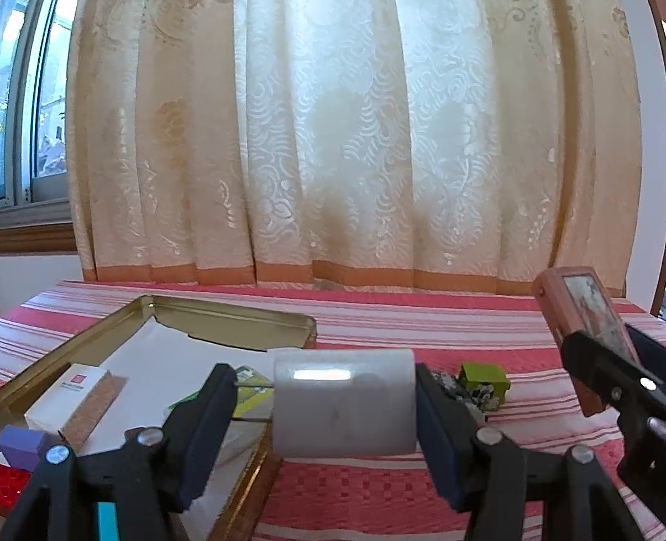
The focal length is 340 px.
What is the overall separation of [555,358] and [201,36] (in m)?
0.629

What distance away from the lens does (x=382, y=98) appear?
414mm

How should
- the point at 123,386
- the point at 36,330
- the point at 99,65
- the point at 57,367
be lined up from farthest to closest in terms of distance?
1. the point at 99,65
2. the point at 36,330
3. the point at 123,386
4. the point at 57,367

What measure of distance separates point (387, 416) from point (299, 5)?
0.573m

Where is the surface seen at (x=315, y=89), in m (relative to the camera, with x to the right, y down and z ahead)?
(-0.024, -0.272, 0.454)

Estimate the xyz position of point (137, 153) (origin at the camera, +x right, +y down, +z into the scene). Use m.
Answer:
(-0.292, -0.180, 0.426)

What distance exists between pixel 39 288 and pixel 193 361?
23.32 inches

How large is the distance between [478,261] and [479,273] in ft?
0.077

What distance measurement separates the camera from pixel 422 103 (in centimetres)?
44.5

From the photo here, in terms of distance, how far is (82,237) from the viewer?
0.476 metres

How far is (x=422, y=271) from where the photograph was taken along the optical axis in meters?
0.531

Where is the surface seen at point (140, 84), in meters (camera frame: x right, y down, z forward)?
(-0.283, -0.282, 0.389)

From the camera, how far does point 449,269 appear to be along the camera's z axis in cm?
52.4

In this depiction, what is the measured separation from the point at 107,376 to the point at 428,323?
0.367 metres

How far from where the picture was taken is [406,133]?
440mm

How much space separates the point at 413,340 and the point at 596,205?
0.448 metres

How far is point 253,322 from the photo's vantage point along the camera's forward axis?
1.032ft

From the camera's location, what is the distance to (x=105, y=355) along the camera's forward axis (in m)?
0.261

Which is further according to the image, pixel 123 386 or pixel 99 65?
pixel 99 65

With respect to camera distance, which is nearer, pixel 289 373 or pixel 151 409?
pixel 289 373

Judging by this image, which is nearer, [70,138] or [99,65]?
[99,65]

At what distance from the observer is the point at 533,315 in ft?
1.473

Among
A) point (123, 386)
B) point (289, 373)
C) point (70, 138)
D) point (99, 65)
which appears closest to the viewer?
point (289, 373)
